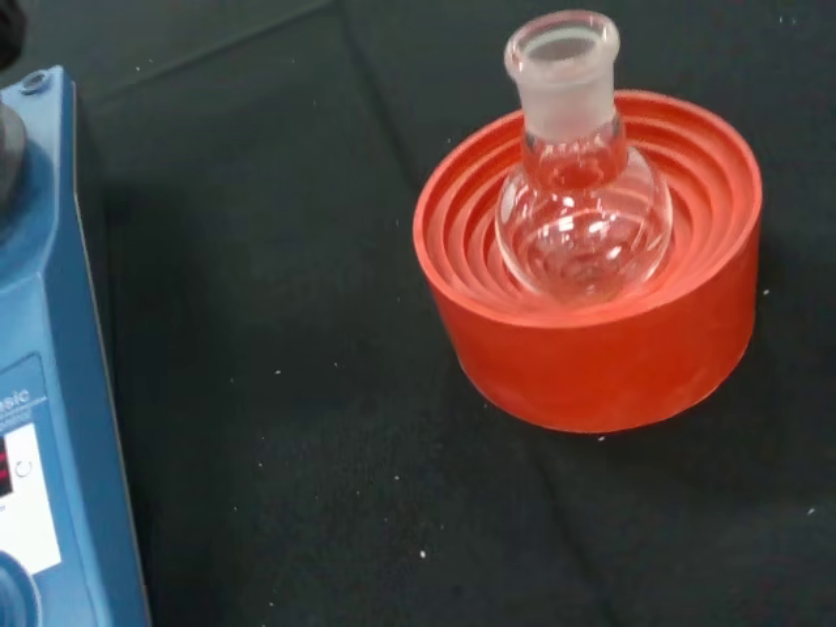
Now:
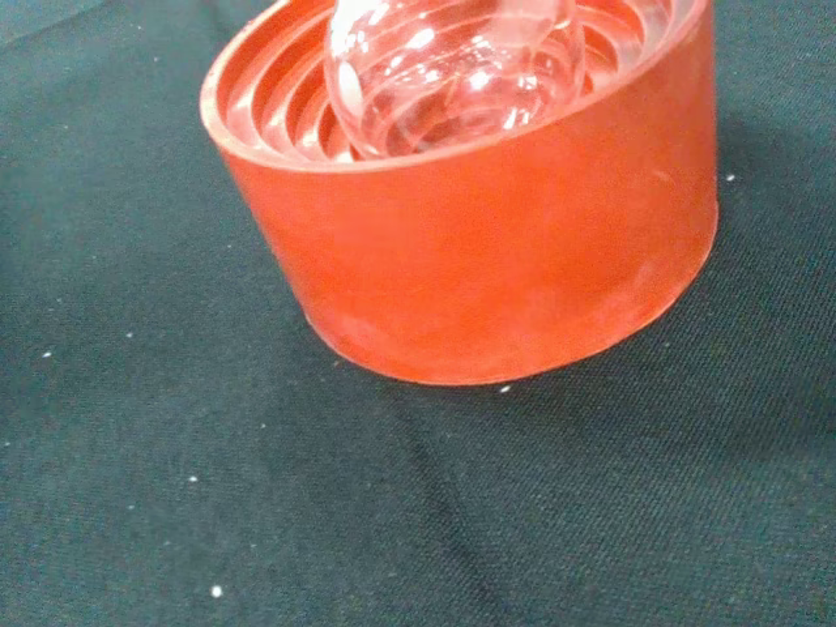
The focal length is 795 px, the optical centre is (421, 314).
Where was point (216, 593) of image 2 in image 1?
[422, 555]
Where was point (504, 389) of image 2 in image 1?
[601, 439]
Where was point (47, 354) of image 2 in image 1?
[278, 372]
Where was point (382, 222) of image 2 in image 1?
[537, 351]
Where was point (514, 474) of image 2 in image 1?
[606, 500]
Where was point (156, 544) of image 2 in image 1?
[378, 520]
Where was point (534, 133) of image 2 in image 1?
[638, 316]
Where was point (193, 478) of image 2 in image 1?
[397, 477]
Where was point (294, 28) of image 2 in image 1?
[464, 167]
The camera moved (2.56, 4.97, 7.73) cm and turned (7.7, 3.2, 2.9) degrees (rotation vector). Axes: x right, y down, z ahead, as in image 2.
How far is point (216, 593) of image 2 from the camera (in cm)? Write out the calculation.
Match in image 1: (422, 555)
Lens distortion: small
Without the rotation = (422, 555) rotated by (-7.7, -3.2, -2.9) degrees = (392, 678)
Parallax in x = 392 - 216 = 176 px
Pixels from centre = 392 - 421 = -29 px
Depth = (focal length · move right - pixels from centre · move ahead) / parallax = (795 · 2.56 - (-29) · 7.73) / 176 = (2035.2 - (-224.17)) / 176 = 2259.37 / 176 = 12.8 cm
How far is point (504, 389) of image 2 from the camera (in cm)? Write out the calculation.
Match in image 1: (601, 439)
Lens distortion: small
Without the rotation = (601, 439) rotated by (-7.7, -3.2, -2.9) degrees = (568, 541)
Parallax in y = 541 - 389 = 152 px
Pixels from centre = 541 - 314 = 227 px
Depth = (focal length · move down - pixels from centre · move ahead) / parallax = (795 · 4.97 - 227 · 7.73) / 152 = (3951.15 - 1754.71) / 152 = 2196.44 / 152 = 14.5 cm
